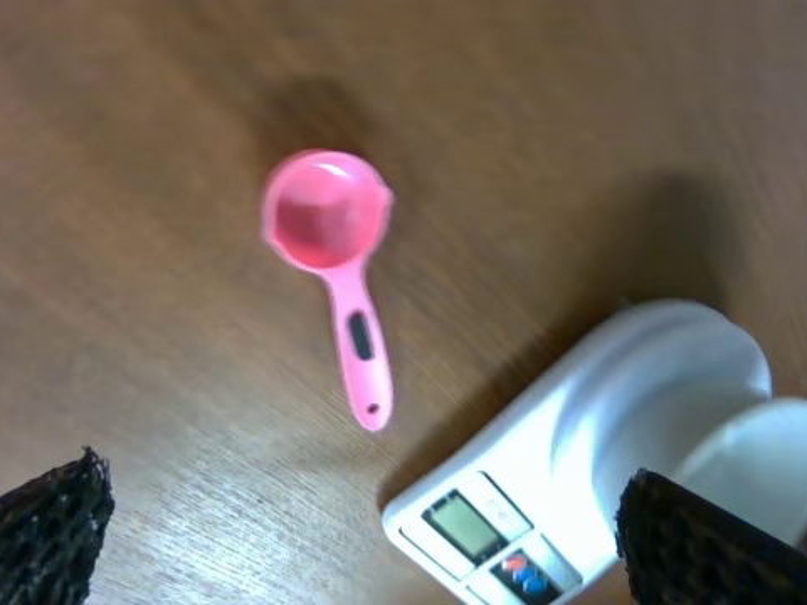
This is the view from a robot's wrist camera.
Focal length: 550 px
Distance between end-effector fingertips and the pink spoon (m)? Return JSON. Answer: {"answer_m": 0.145}
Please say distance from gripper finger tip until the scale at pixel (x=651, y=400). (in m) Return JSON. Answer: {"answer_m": 0.227}
